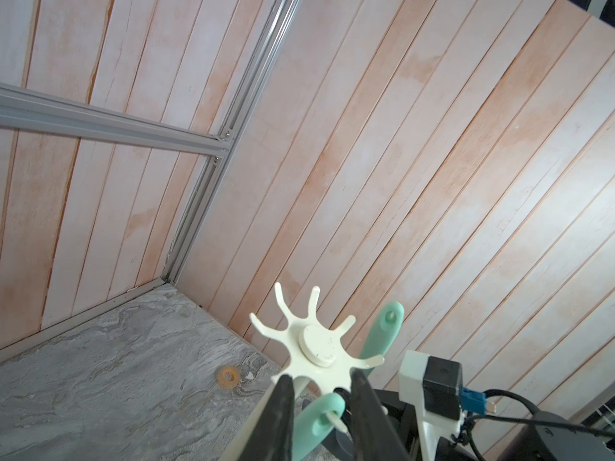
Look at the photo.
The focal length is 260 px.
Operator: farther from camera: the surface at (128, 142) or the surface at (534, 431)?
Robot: It's the surface at (128, 142).
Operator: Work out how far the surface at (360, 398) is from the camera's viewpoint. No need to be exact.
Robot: Roughly 80 millimetres from the viewpoint.
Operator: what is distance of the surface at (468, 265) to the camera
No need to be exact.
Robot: 564 millimetres from the camera.
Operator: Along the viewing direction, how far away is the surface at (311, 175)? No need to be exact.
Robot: 621 millimetres from the camera.
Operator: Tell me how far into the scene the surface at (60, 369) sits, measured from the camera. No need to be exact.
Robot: Looks like 436 millimetres.
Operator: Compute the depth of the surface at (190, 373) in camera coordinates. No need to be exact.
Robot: I'd say 536 millimetres.
